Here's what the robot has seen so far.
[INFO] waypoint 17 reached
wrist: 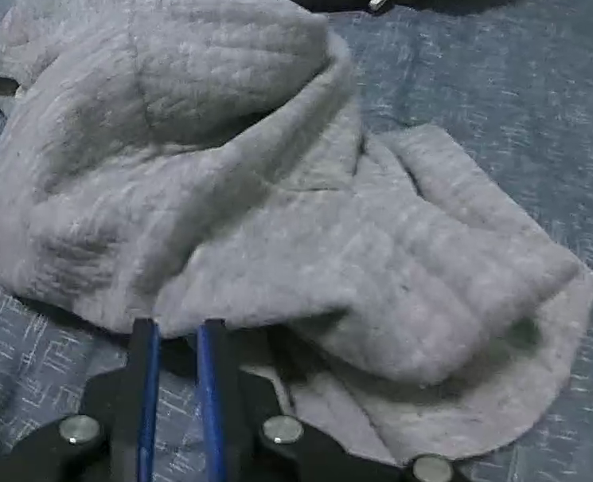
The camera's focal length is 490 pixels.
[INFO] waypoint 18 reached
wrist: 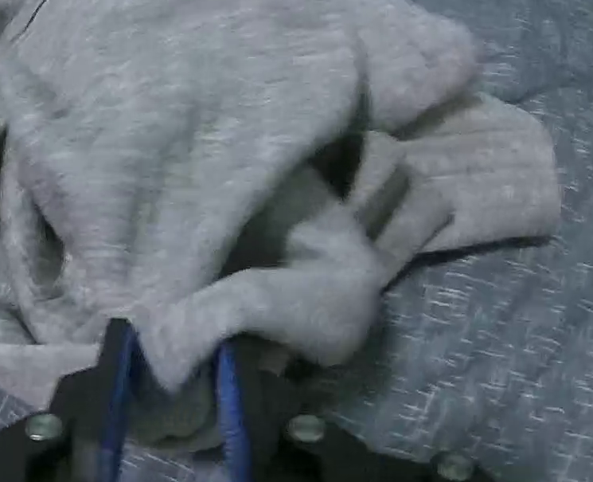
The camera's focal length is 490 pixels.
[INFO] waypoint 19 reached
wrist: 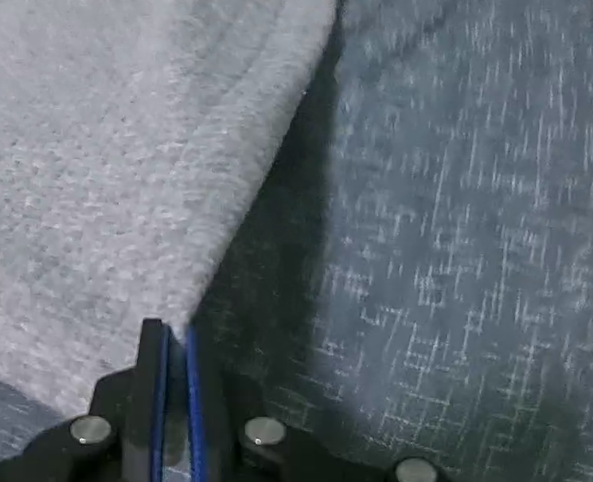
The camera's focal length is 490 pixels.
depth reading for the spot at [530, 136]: 233 millimetres
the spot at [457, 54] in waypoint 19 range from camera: 257 millimetres
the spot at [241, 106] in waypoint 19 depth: 220 millimetres
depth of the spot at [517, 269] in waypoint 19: 211 millimetres
